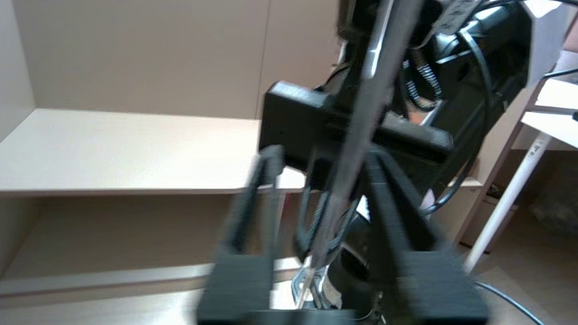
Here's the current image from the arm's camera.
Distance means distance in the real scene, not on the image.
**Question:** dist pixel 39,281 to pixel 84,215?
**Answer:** 28.6 cm

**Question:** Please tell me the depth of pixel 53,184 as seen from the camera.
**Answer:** 82.1 cm

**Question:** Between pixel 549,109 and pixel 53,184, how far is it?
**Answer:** 150.9 cm

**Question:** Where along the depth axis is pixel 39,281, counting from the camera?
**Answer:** 99.1 cm

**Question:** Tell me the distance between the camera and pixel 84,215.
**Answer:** 122.5 cm

